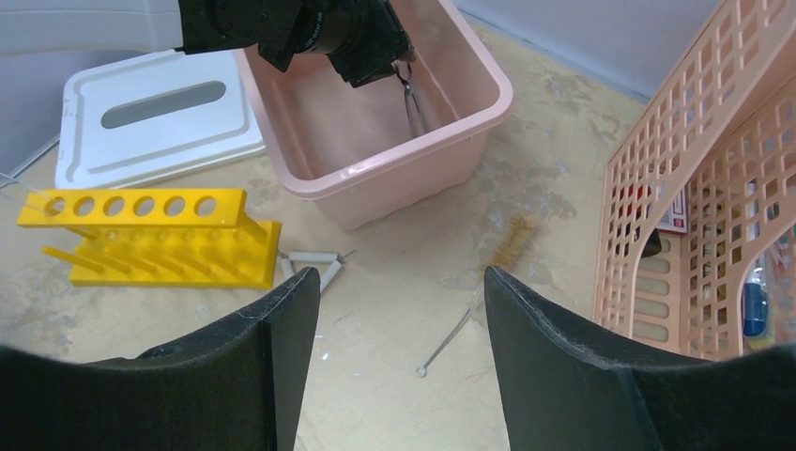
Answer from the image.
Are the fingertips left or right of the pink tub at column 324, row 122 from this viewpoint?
right
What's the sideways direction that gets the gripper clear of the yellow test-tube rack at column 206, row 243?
right
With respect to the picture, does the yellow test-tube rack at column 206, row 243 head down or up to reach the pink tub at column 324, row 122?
up
